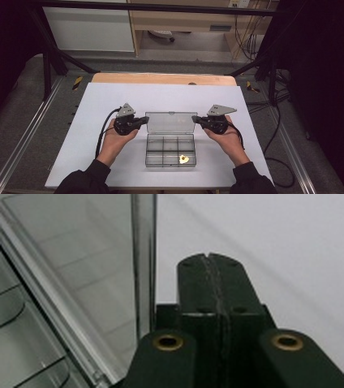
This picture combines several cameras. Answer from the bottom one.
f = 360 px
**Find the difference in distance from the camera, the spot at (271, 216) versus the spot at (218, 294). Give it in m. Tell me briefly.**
Something like 0.193 meters.

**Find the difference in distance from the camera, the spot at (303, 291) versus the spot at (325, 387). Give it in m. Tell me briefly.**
Something like 0.175 meters.

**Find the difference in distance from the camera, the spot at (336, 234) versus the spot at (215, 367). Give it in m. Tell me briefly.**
Something like 0.186 meters.

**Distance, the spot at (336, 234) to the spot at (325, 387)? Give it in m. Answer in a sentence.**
I'd say 0.238 meters.

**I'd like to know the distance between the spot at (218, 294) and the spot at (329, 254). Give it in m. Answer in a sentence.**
I get 0.196 meters.

